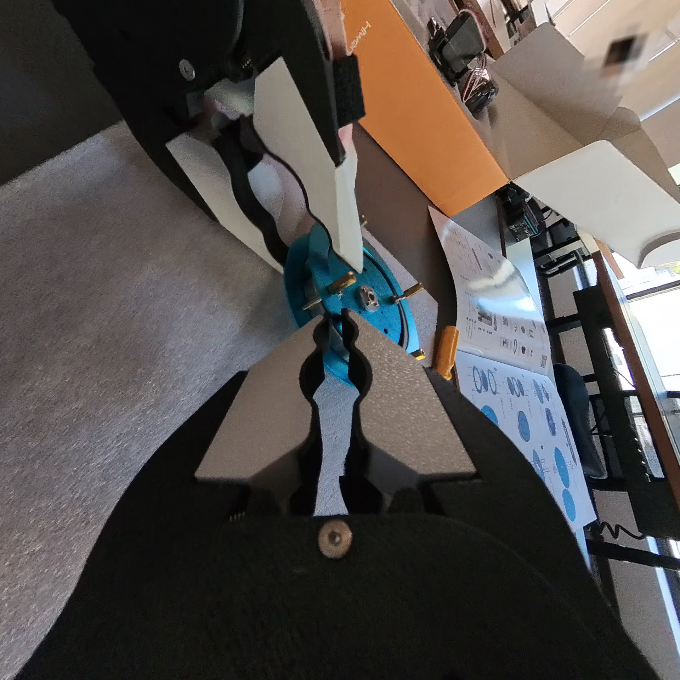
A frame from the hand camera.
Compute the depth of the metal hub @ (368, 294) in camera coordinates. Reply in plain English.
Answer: The camera is 0.190 m from the metal hub @ (368, 294).
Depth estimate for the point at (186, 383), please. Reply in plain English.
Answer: It's about 0.138 m away.
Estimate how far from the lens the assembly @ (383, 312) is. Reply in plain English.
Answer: Depth: 0.207 m.
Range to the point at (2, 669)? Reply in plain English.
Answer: About 0.086 m.
